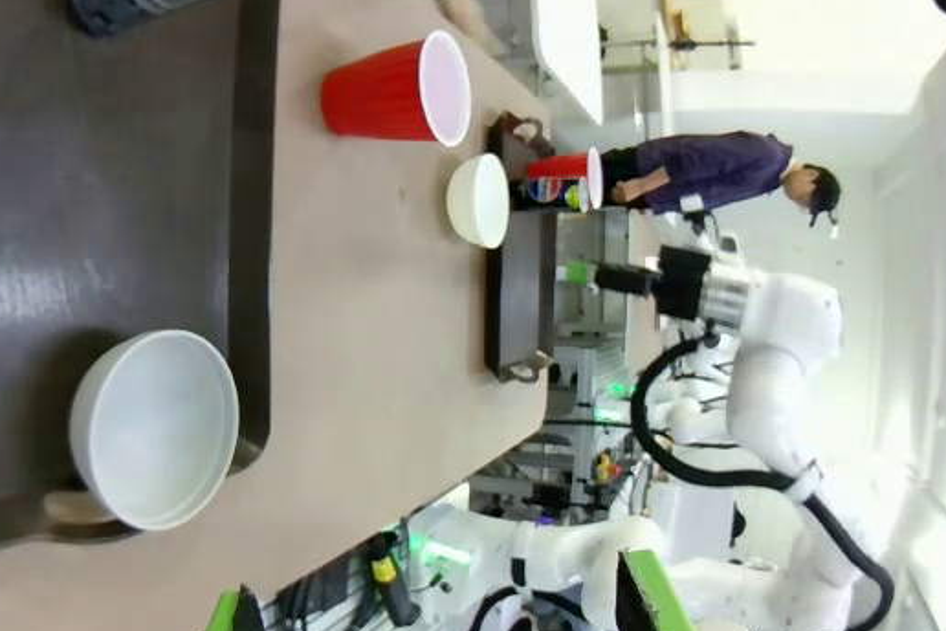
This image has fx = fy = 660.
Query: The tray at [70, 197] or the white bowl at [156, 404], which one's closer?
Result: the tray
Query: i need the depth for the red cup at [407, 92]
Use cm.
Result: 49.4 centimetres
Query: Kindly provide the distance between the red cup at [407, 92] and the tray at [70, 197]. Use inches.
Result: 10.6 inches
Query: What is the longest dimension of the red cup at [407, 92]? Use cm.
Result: 12.8 centimetres
